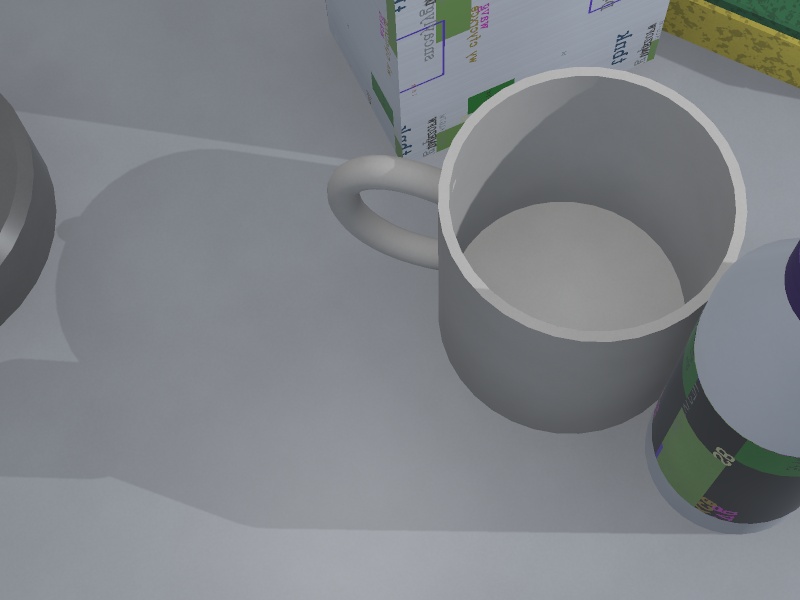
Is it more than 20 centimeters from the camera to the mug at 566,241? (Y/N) Y
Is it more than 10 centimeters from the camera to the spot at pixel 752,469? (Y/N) Y
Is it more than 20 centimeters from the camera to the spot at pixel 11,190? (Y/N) Y
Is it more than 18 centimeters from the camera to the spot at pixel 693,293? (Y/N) Y
